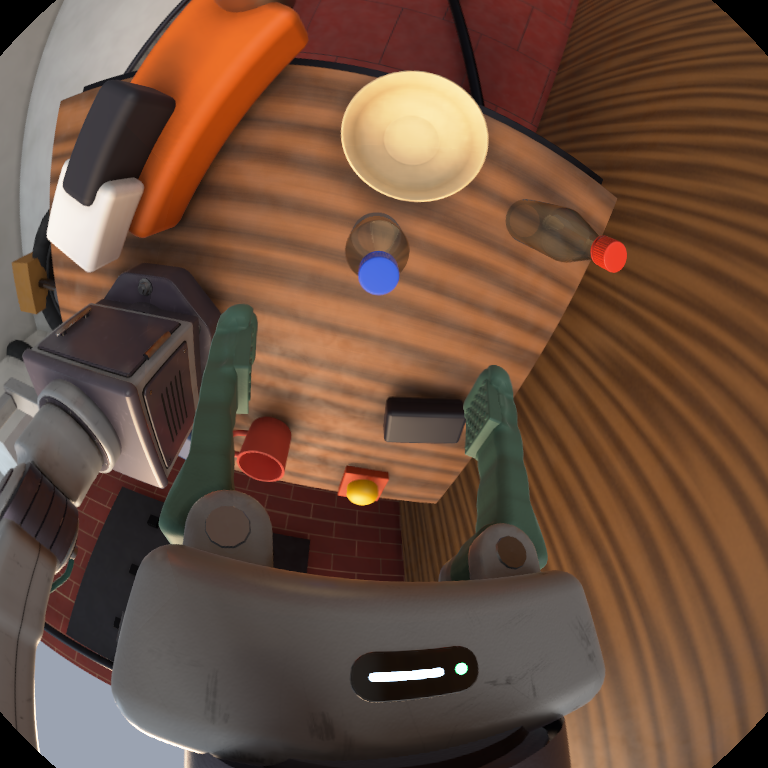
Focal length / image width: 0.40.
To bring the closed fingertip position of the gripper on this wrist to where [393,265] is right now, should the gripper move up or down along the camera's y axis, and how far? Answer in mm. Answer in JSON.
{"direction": "up", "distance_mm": 68}

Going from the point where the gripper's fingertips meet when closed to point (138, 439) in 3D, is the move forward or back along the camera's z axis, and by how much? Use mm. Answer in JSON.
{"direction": "forward", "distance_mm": 103}

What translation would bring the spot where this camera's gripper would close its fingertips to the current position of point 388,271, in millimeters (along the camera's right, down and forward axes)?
(9, -65, 59)

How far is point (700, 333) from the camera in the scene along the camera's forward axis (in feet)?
0.920

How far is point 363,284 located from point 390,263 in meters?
0.023

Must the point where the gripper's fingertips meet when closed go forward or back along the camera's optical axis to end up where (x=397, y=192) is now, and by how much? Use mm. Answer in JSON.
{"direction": "forward", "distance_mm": 140}

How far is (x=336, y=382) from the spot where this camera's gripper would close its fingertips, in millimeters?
343

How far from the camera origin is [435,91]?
0.212 m

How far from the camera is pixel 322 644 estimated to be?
2.9 cm

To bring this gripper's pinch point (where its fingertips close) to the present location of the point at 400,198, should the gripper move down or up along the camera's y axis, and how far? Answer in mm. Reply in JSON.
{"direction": "up", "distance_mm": 178}

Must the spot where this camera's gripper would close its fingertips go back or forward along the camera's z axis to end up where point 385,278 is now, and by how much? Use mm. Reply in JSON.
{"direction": "forward", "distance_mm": 62}

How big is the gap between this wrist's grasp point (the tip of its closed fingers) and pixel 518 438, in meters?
0.071

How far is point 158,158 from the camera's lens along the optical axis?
184mm

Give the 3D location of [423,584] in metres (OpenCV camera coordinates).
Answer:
(0.007, 0.034, 0.044)

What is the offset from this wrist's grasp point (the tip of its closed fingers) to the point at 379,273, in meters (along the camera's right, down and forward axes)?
(0.003, -0.063, 0.060)

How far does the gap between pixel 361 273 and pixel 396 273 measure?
0.077 ft

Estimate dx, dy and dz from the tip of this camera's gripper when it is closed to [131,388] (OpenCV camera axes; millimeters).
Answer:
(-222, 15, 74)

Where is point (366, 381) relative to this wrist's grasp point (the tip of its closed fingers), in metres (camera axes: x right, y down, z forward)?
(-0.021, 0.007, 0.337)

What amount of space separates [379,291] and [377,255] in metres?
0.025

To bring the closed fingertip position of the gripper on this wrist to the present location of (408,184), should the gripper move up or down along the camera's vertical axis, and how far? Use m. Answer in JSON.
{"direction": "up", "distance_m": 0.211}
